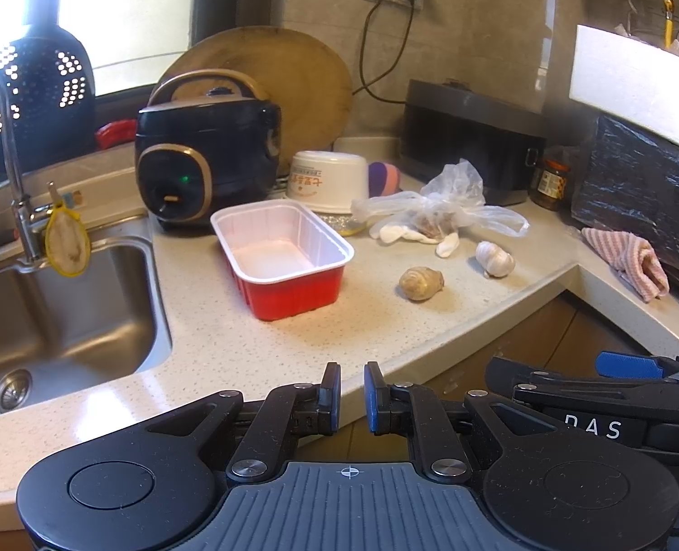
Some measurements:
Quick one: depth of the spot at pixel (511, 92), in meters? 0.747 meters
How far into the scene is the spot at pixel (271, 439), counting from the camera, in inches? 2.7 inches
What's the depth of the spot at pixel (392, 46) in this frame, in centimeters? 73.2 centimeters
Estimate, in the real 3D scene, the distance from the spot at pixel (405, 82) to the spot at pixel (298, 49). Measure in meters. 0.366 meters
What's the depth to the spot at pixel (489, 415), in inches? 3.1 inches
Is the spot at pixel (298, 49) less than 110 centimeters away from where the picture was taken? yes
